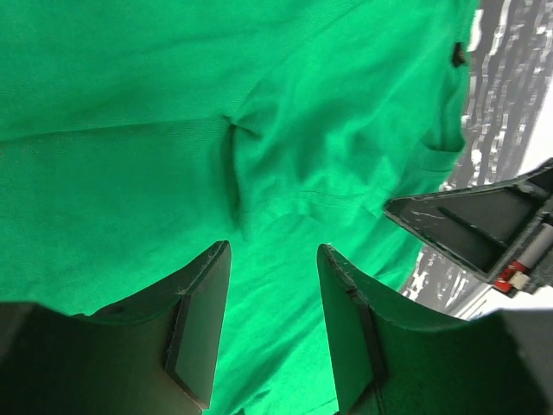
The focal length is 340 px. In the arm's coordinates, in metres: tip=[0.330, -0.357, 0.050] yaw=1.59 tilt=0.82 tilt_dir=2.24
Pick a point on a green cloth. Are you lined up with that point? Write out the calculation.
Green cloth: pixel (169, 127)
Going straight down, the gripper lands at: (228, 225)
Gap right in the picture ≈ -0.026 m
Gap up in the picture ≈ 0.053 m
Picture right, in the arm's axes = (cos(yaw), sin(yaw)) = (cos(1.59), sin(1.59)) = (-0.019, 1.000)
Picture up, in the arm's axes = (-sin(yaw), cos(yaw)) = (-1.000, -0.019)
Move = gap right × picture right + gap up × picture up = -0.026 × (-0.019, 1.000) + 0.053 × (-1.000, -0.019) = (-0.053, -0.027) m
Goal = tip + move = (0.330, -0.357) + (-0.053, -0.027) = (0.277, -0.384) m
Length of the move = √((-0.053)² + (-0.027)²) = 0.059 m
Lined up (within 0.02 m)? 0.059 ≥ 0.02, so no
